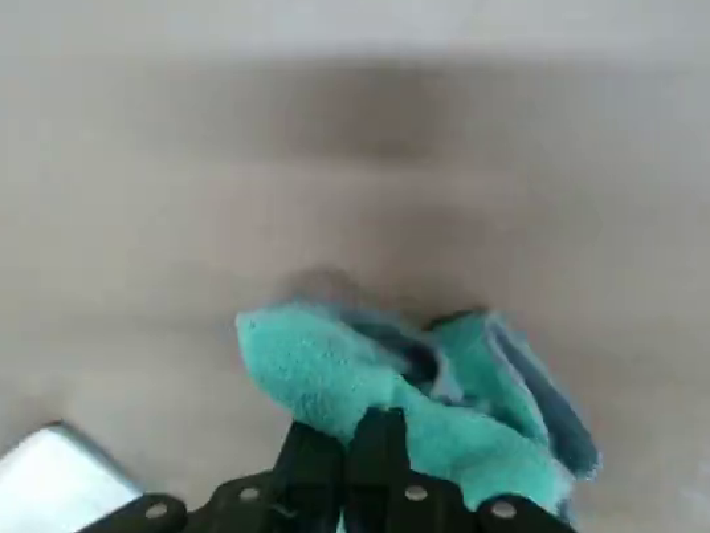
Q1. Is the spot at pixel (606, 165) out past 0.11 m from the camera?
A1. yep

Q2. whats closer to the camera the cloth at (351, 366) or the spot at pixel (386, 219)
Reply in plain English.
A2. The cloth at (351, 366) sits closer.

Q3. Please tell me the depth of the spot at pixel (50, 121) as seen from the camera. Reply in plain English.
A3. Around 0.191 m.

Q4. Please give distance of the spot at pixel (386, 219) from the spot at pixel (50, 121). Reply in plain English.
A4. Around 0.127 m, point to point.

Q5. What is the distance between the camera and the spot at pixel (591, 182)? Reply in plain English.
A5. Estimated at 0.179 m.

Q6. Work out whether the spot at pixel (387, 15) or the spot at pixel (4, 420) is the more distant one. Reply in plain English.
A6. I'd go with the spot at pixel (4, 420).

